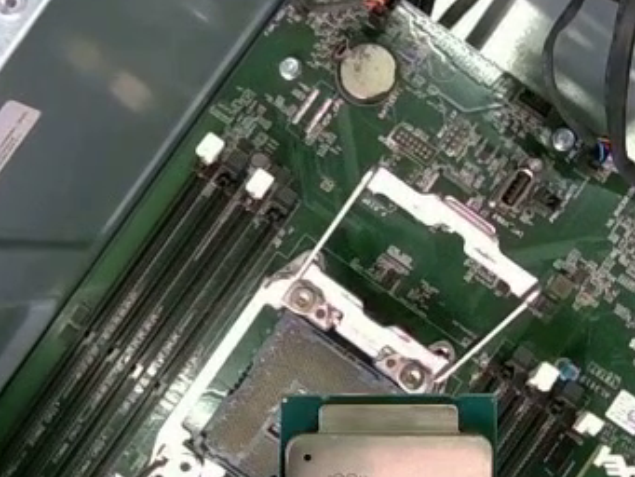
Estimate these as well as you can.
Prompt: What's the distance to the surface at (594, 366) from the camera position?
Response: 26 cm

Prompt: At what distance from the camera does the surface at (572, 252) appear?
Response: 26 cm

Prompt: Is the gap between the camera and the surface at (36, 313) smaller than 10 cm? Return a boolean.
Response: false

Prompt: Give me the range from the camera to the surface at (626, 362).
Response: 26 cm

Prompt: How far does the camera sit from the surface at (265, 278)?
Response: 26 cm

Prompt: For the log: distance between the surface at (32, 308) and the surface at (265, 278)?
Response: 8 cm

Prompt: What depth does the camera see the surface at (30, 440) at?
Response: 26 cm

